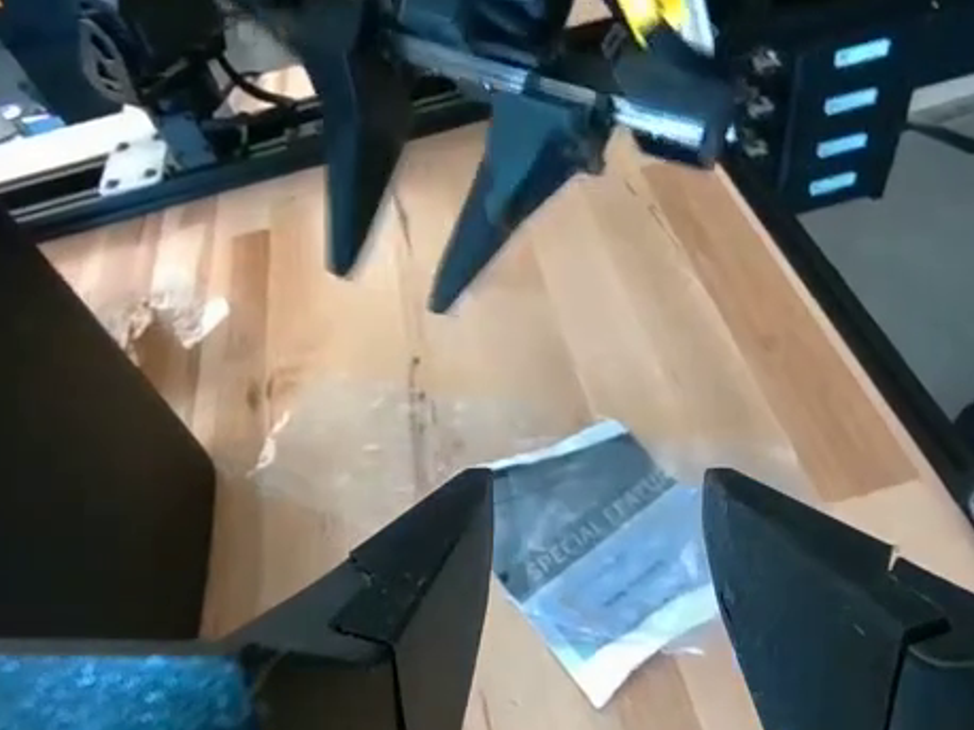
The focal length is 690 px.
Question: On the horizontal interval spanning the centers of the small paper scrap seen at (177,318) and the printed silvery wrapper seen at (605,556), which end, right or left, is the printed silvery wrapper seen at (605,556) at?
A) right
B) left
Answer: A)

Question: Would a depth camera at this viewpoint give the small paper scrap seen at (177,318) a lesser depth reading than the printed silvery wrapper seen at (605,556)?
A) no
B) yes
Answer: A)

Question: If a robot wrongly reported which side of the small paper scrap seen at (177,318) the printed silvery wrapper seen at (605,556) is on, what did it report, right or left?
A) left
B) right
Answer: A)

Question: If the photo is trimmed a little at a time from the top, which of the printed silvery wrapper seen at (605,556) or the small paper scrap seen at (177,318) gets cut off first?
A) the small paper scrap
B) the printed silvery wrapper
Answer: A)

